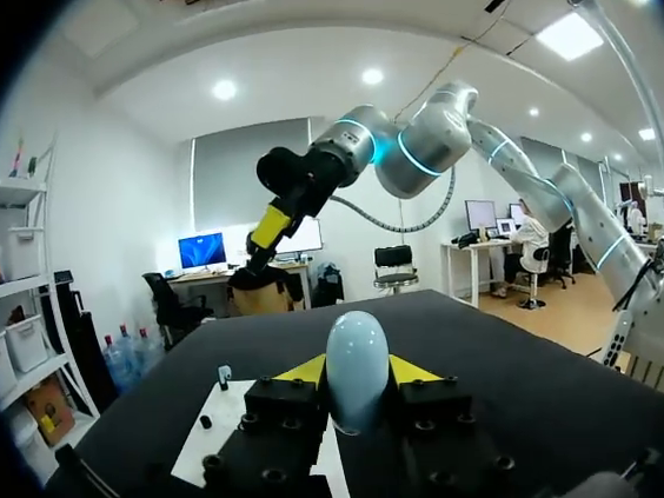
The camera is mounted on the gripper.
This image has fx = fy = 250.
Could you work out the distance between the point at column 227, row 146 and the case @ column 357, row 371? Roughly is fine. About 333 cm apart.
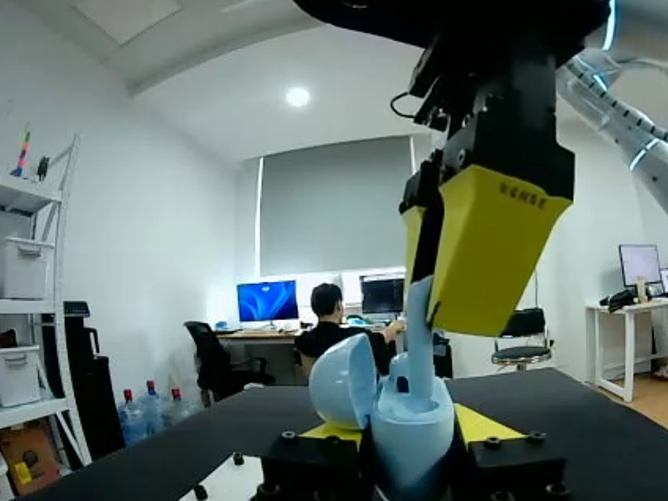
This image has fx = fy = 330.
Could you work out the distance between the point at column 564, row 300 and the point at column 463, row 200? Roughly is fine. About 298 cm apart.
